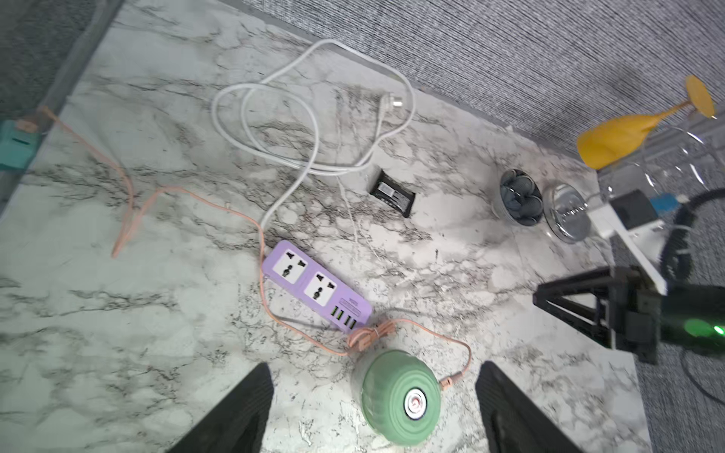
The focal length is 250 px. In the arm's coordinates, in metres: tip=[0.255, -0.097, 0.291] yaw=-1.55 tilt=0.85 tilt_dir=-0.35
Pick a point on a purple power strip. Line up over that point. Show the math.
Purple power strip: at (290, 268)
Going straight down, the gripper lands at: (292, 332)
Gap right in the picture ≈ -0.012 m
Gap up in the picture ≈ 0.075 m
Picture right, in the arm's axes = (cos(yaw), sin(yaw)) = (cos(-1.55), sin(-1.55)) = (0.021, -1.000)
Picture up, in the arm's axes = (-sin(yaw), cos(yaw)) = (1.000, 0.021)
Move = gap right · picture right + gap up · picture up = -0.012 · (0.021, -1.000) + 0.075 · (1.000, 0.021) = (0.075, 0.014) m
Target = tip + move = (0.255, -0.097) + (0.075, 0.014) = (0.330, -0.083) m
Length of the move = √(0.075² + 0.014²) = 0.076 m
Lined up to begin with (within 0.02 m)? 0.076 ≥ 0.02, so no
